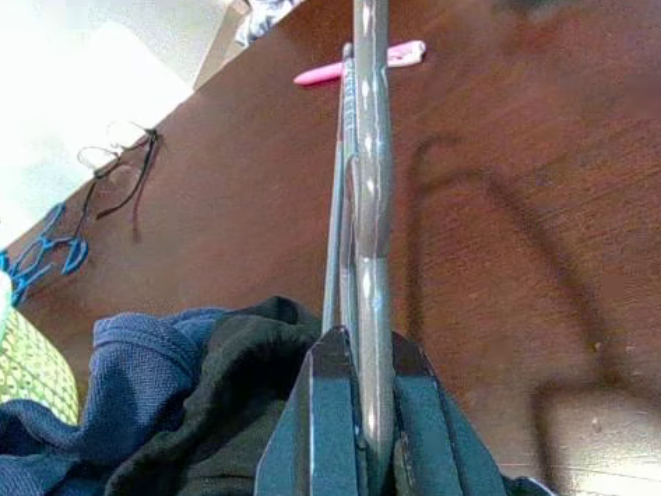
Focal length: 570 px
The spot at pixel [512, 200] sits 0.24 metres from the camera.
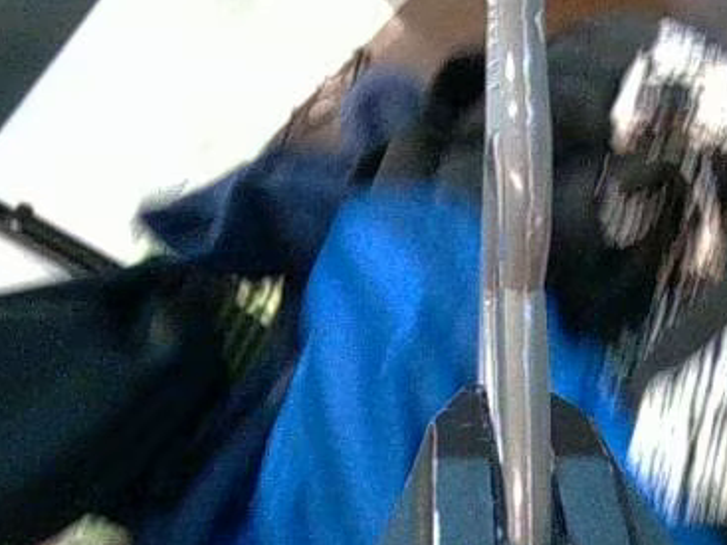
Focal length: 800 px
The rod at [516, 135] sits 0.08 metres from the camera.
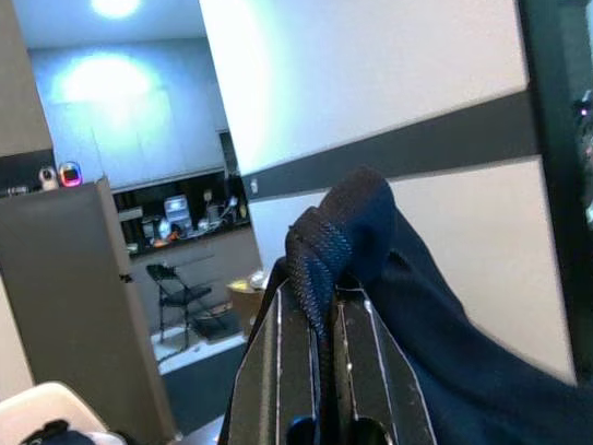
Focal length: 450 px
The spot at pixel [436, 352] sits 0.10 metres from the camera.
